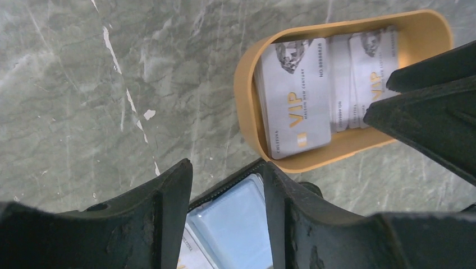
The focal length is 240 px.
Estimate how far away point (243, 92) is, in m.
0.162
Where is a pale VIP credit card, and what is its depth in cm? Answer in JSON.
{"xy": [294, 74], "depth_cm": 18.0}
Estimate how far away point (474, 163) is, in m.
0.107
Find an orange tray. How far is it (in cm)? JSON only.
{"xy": [425, 36], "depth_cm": 21.1}
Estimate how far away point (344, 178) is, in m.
0.256
